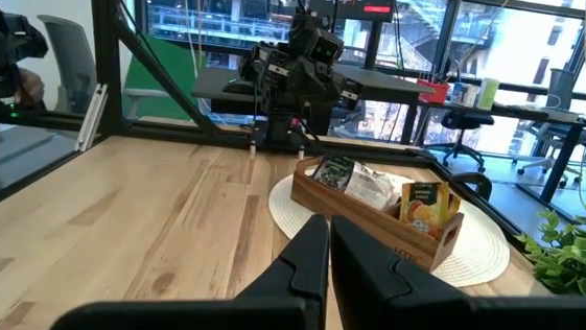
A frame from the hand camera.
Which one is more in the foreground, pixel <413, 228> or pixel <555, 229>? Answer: pixel <555, 229>
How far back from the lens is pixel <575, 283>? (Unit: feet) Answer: 0.9 feet
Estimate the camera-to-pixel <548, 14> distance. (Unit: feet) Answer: 11.1 feet
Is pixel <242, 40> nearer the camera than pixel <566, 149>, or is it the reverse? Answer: pixel <566, 149>
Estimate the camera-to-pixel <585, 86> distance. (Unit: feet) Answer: 11.6 feet
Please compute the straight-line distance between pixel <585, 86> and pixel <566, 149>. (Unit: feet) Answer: 4.4 feet
